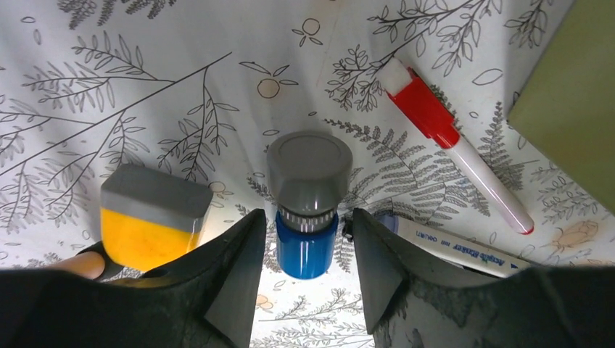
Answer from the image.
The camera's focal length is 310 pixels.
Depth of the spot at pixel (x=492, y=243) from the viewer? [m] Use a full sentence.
Seen from the camera, the spot at pixel (x=492, y=243) lies at a depth of 0.168 m.
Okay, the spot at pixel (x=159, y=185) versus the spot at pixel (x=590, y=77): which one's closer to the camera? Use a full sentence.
Looking at the spot at pixel (x=159, y=185) and the spot at pixel (x=590, y=77), the camera sits closer to the spot at pixel (x=590, y=77).
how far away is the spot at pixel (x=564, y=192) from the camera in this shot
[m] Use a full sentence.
The spot at pixel (x=564, y=192) appears at a camera distance of 0.148 m.
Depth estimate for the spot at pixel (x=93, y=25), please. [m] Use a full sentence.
From where the picture was taken, the spot at pixel (x=93, y=25) is about 0.110 m away.
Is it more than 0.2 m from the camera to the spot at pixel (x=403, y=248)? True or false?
False
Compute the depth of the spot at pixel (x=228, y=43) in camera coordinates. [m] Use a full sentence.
The z-distance from the camera to the spot at pixel (x=228, y=43) is 0.113 m.
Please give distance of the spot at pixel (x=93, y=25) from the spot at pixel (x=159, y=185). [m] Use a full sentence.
As the crow flies, the spot at pixel (x=93, y=25) to the spot at pixel (x=159, y=185) is 0.065 m.
